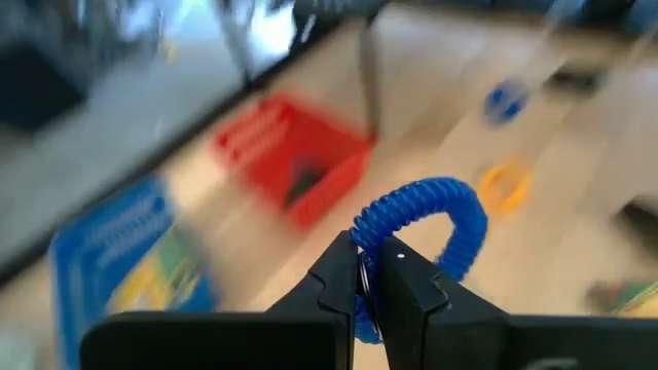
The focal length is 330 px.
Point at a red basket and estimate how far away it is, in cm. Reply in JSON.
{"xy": [286, 137], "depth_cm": 41.9}
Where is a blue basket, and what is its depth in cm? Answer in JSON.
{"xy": [124, 243], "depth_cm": 34.3}
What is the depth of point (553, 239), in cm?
28.0
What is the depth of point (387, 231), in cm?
9.6
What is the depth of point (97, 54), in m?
2.50
